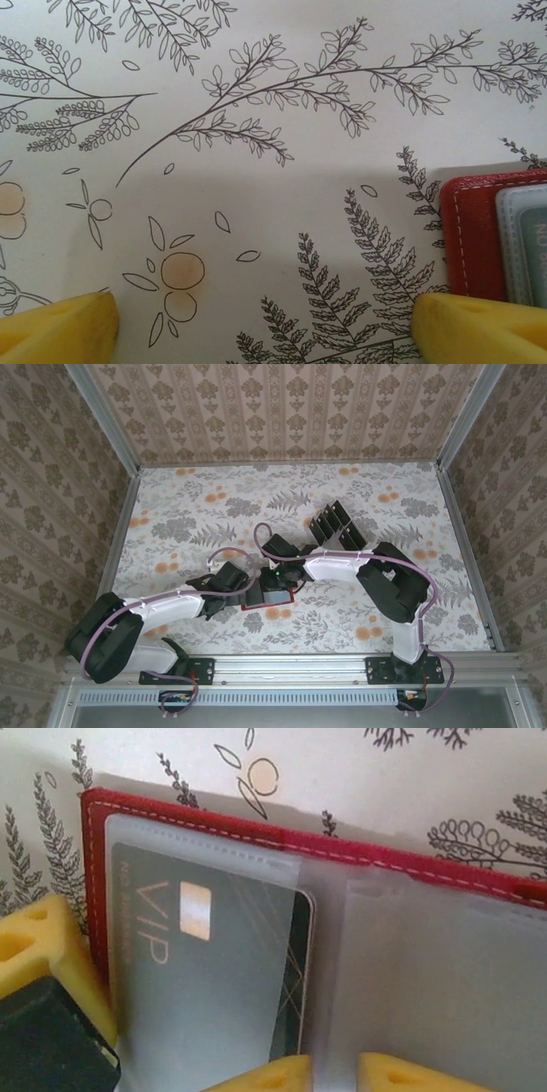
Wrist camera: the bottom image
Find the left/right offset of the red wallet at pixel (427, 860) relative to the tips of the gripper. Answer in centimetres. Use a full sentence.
The arm's lateral step to align the jaws with the red wallet at pixel (427, 860) is 1.6 centimetres right.

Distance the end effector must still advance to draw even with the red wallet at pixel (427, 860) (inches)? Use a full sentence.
In the gripper's forward direction, the gap from the tips to the red wallet at pixel (427, 860) measures 0.3 inches.

